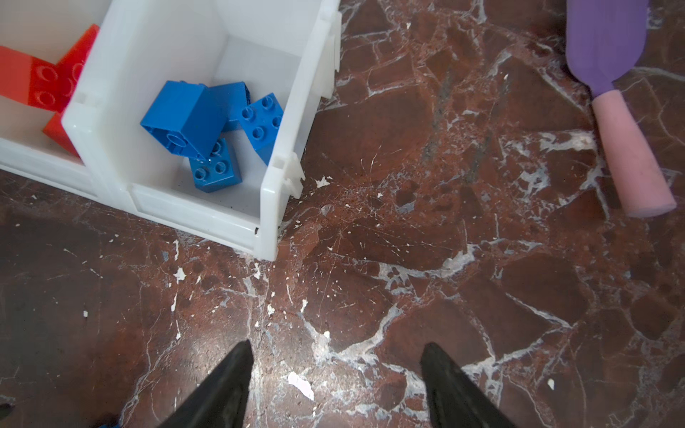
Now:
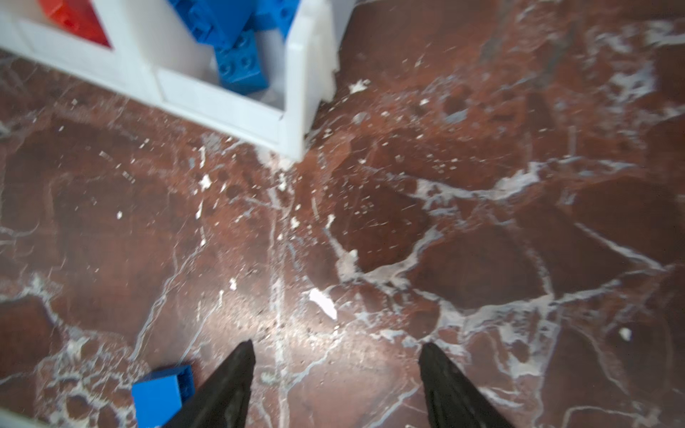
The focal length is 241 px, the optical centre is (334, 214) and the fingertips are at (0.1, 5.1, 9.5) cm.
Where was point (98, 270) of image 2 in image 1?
[59, 376]
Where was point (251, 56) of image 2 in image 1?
[225, 161]
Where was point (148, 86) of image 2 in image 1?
[122, 198]
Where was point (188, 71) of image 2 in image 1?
[163, 179]
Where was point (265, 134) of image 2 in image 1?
[241, 240]
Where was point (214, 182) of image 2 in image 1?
[189, 274]
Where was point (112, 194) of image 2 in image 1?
[76, 292]
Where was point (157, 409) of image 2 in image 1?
out of view
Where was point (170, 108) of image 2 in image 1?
[144, 216]
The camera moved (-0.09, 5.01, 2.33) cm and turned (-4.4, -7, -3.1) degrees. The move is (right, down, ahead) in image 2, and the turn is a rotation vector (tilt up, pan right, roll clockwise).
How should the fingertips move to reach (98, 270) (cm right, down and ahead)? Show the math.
Same point in image 1: (59, 376)
Lens distortion: small, but non-square pixels can throw off triangulation
Estimated depth: about 20.7 cm
Right of the camera: about -20.4 cm
Down from the camera: about 4.5 cm
Offset = (right, down, depth) - fingertips = (-20.4, 4.5, 20.7) - (0.1, 5.1, 9.5) = (-20.5, -0.6, 11.2) cm
Would closing now pinch that exact spot? no
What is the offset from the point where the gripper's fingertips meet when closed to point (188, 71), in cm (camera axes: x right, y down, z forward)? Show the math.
Same point in image 1: (163, 179)
Lens distortion: small, but non-square pixels can throw off triangulation
Estimated depth: about 18.6 cm
Right of the camera: about -11.3 cm
Down from the camera: about -10.3 cm
Offset = (right, down, depth) - fingertips = (-11.3, -10.3, 18.6) - (0.1, 5.1, 9.5) = (-11.4, -15.4, 9.1) cm
Would closing now pinch that exact spot? no
